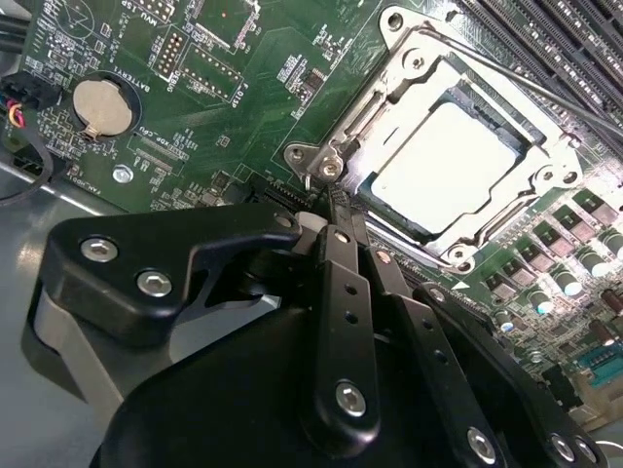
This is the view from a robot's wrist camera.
Point <155, 270> from the round coin battery at <102, 106>, distance?
=> approx. 8.9cm
In this picture, how far from the camera is the thin locking lever at <513, 74>?
=> approx. 13.0cm
what is distance of the round coin battery at <102, 106> to the camera
=> approx. 13.3cm
How far does the camera sit from the small lever hook at <310, 179>?
=> approx. 15.1cm
which one closer to camera, point <129, 58> or point <414, 263>?
=> point <129, 58>
Estimate the distance that separates the thin locking lever at <513, 74> and the silvery cpu cover at <560, 157>.
=> approx. 4.0cm
